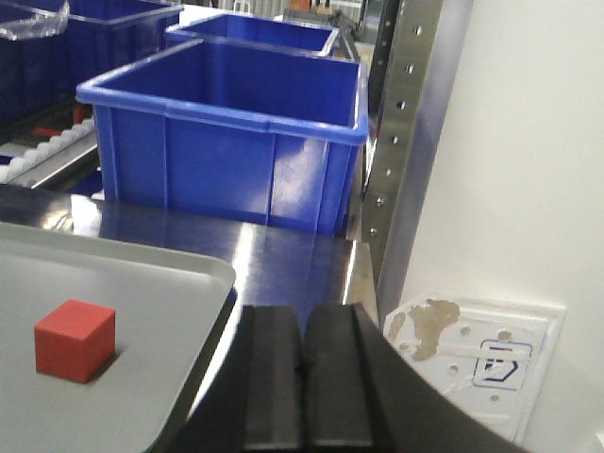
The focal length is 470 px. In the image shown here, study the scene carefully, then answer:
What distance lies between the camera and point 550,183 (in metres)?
0.730

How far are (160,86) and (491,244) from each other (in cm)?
59.3

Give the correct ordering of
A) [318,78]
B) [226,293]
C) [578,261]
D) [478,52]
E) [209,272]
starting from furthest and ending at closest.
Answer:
[318,78] → [578,261] → [478,52] → [209,272] → [226,293]

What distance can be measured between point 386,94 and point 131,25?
699 millimetres

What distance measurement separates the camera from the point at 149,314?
0.378 meters

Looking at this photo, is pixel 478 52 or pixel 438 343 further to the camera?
pixel 438 343

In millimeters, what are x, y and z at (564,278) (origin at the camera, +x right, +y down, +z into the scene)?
(437, 114, 782)

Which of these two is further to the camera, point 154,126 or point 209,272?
point 154,126

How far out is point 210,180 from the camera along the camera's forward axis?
0.583 m

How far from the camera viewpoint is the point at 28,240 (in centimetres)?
45.6

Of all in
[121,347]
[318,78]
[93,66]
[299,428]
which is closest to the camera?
[299,428]

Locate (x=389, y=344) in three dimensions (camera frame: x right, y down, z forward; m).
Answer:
(0.018, 0.028, 0.097)

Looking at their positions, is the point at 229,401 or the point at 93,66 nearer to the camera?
the point at 229,401

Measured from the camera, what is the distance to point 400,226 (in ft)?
2.617

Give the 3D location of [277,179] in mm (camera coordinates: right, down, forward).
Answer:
(-28, -37, 570)

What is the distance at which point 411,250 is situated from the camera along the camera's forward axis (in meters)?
0.796

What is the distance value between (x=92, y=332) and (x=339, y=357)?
9.66 inches

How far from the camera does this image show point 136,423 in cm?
27.9

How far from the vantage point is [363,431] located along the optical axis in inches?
2.92

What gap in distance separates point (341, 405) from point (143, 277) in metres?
0.378

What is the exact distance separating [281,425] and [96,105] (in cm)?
56.1

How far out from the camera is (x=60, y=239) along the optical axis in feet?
1.490

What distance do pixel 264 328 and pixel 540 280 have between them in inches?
31.53
